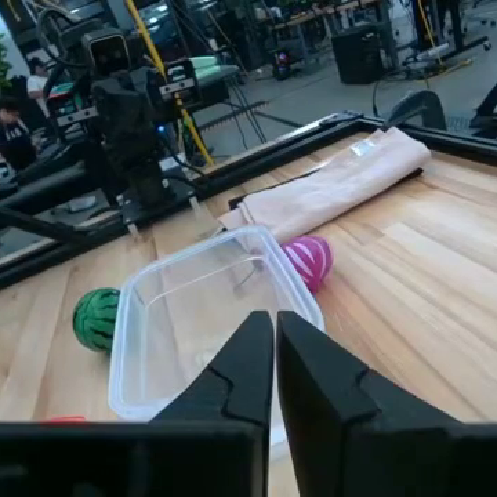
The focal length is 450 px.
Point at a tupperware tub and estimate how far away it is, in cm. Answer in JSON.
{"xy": [191, 296], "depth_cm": 37.4}
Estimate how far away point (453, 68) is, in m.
4.433
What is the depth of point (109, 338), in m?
0.403
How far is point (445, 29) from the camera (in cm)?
479.0
